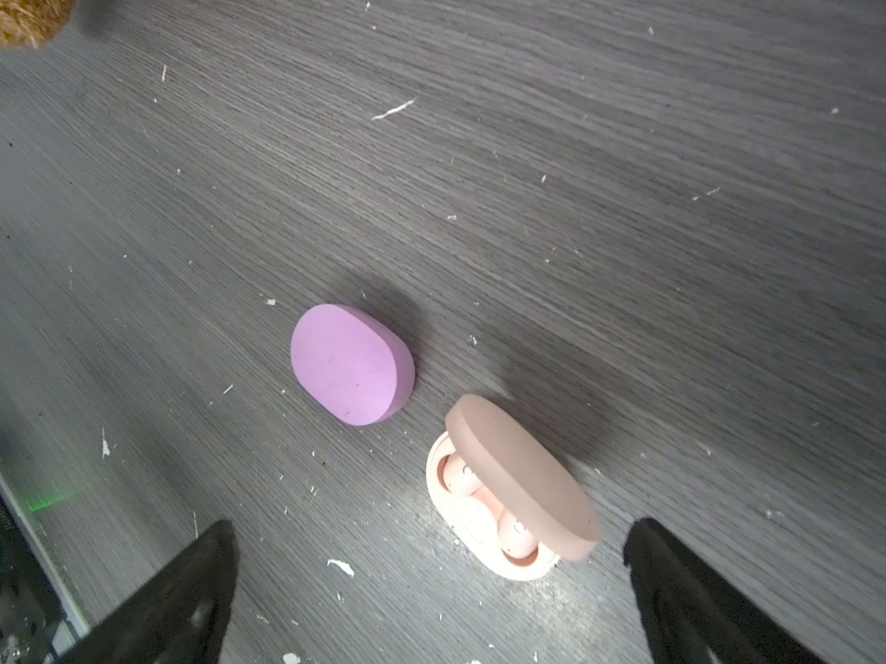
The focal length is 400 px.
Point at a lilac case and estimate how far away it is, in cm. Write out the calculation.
Location: (352, 363)
Endpoints: (300, 319), (401, 407)
Span in the image = √((401 - 300)² + (407 - 319)²) = 134 px
True span ≈ 6.0 cm
Depth = focal length · true span / span in the image = 400 · 6.0 / 134 = 17.9 cm
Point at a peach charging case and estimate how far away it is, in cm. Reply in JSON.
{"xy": [527, 481], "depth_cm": 11.7}
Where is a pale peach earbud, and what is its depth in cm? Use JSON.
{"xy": [523, 546], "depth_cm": 14.5}
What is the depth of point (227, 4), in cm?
24.8
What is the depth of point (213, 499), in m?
0.237
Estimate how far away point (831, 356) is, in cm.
12.9
